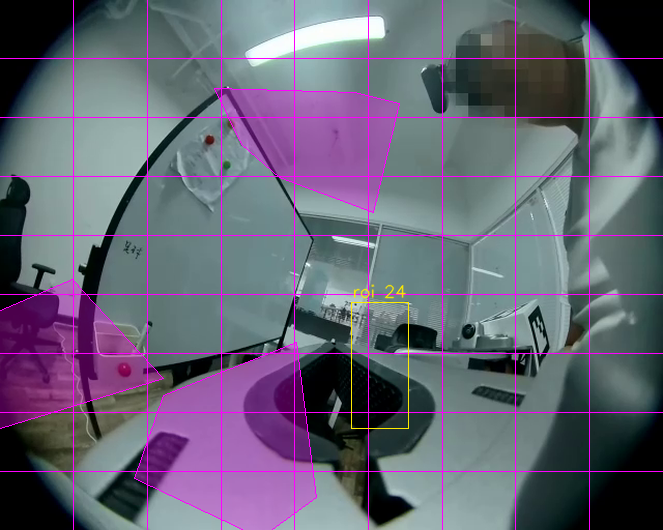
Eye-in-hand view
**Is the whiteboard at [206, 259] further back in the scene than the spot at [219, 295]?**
no

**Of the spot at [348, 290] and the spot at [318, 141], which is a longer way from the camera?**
the spot at [318, 141]

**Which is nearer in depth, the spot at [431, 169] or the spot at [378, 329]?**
the spot at [378, 329]

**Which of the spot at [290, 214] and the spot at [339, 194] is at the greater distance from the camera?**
the spot at [339, 194]

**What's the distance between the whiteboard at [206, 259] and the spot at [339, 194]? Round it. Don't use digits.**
two hundred nineteen centimetres

